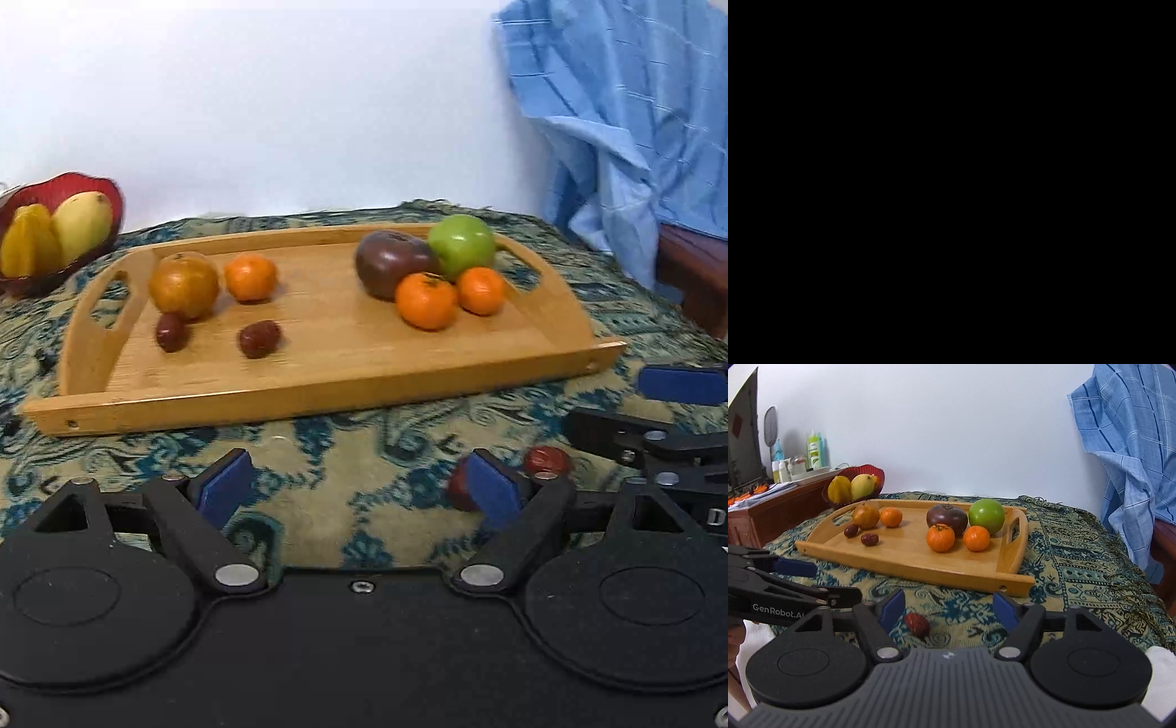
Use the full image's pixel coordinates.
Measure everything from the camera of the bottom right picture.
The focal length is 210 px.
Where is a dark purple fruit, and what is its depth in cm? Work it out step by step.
Location: (946, 515)
Endpoints: (927, 511), (967, 525)
Size in the image = sqrt((967 - 927)^2 + (525 - 511)^2) = 42 px
True size ≈ 6.6 cm
Depth = focal length * true size / size in the image = 210 * 6.6 / 42 = 33.0 cm
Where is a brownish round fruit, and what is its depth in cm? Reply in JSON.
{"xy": [866, 516], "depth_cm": 35.6}
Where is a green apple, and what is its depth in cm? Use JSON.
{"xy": [986, 515], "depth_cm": 30.6}
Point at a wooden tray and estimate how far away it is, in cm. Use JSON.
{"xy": [968, 571], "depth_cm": 21.8}
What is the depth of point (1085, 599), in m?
0.20
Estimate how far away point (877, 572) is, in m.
0.26
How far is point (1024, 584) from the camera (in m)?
0.20
